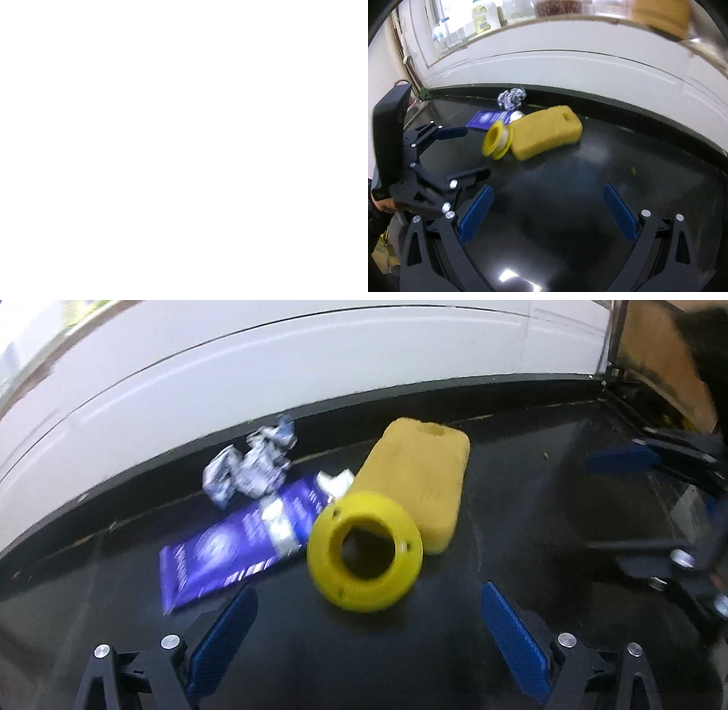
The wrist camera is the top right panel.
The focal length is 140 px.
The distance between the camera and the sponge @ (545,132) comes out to 18.3cm.
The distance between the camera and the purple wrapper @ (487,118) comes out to 25.6cm.
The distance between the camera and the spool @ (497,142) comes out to 17.3cm.
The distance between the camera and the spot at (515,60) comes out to 22.5cm.
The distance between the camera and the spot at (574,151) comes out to 19.6cm.
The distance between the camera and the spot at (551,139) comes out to 18.1cm.
